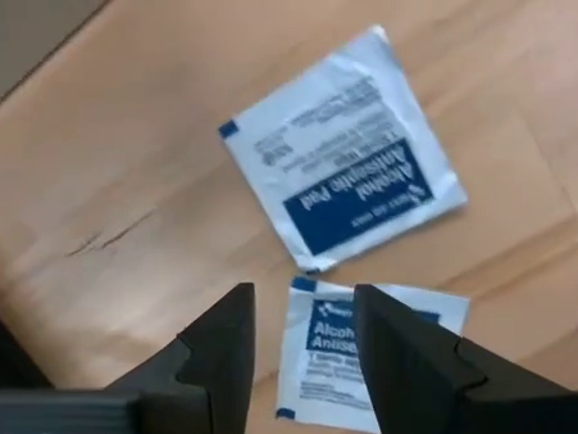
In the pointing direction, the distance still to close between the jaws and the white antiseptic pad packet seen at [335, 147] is 1.4 cm.
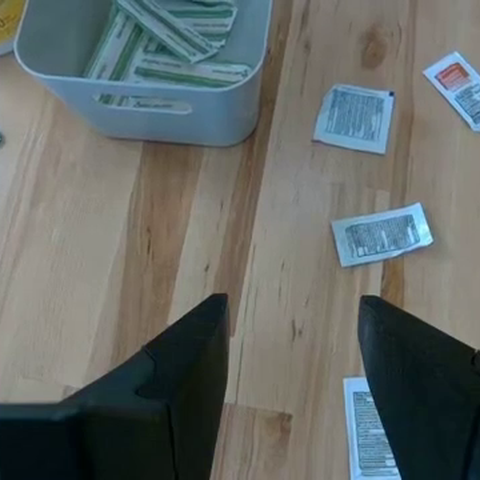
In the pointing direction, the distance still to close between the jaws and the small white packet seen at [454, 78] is 23.9 cm.
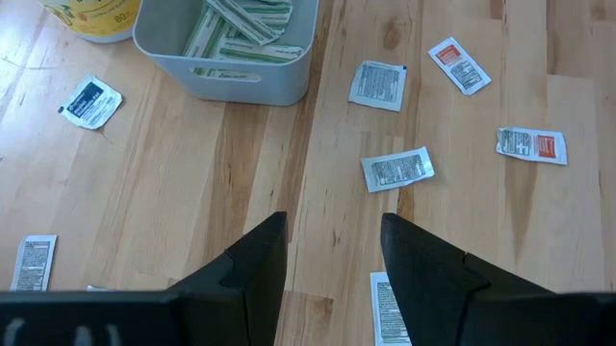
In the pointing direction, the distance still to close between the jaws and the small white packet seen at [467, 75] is 22.6 cm.
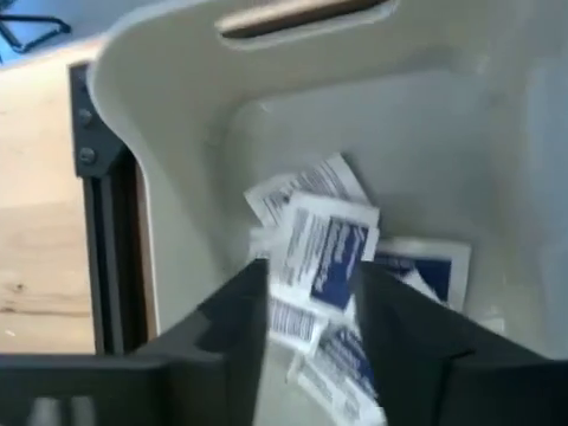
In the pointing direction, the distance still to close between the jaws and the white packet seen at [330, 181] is 7.5 cm.
